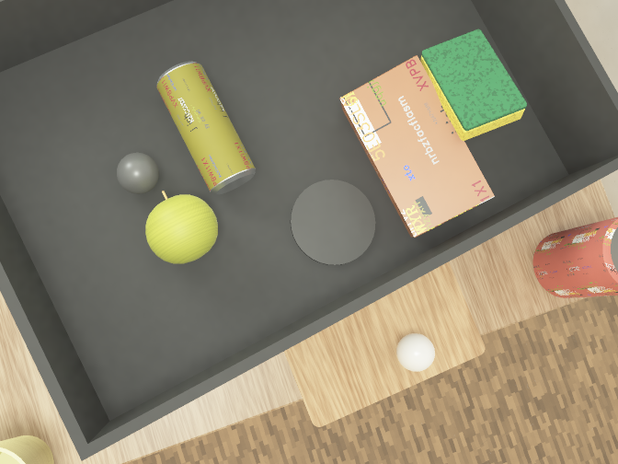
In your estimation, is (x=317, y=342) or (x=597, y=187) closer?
(x=317, y=342)

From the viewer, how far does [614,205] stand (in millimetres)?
947

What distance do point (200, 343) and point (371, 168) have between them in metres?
0.270

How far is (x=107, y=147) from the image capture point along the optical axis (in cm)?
64.5

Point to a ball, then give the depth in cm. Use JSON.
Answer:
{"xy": [137, 173], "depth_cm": 60.5}

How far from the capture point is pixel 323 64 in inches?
27.51

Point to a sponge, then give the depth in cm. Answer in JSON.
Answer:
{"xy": [473, 85], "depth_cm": 60.4}

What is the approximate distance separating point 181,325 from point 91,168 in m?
0.192

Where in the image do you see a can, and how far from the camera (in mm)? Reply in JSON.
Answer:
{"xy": [205, 127], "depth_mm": 612}

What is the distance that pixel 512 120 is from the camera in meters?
0.609

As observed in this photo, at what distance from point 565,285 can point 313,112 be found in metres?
0.329

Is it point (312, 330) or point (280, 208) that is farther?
point (280, 208)

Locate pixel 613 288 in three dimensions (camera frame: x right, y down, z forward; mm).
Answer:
(290, 54, 595)

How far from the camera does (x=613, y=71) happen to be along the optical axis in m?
0.868

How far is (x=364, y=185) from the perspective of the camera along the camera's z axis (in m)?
0.686

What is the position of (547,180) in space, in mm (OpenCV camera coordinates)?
(277, -59, 724)

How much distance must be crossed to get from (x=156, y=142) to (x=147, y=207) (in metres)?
0.072

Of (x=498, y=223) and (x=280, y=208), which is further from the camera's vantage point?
(x=280, y=208)

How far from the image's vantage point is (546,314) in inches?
54.06

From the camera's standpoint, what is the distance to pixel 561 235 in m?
0.672
